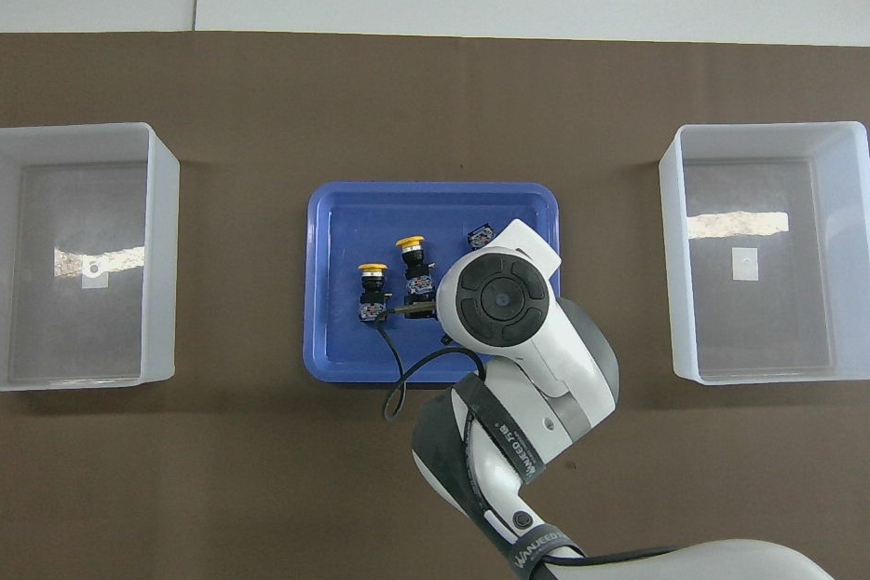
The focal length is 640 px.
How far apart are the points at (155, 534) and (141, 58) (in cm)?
66.2
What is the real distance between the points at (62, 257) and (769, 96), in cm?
102.5
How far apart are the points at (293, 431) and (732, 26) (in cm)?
85.3
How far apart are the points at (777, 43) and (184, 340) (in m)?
0.941
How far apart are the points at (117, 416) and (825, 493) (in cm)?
94.7
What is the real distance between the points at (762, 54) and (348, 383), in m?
0.757
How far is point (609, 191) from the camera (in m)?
0.898
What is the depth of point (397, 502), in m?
0.845
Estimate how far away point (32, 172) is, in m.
0.893
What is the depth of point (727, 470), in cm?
85.3
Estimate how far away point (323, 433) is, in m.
0.852
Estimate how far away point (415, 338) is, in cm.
86.4
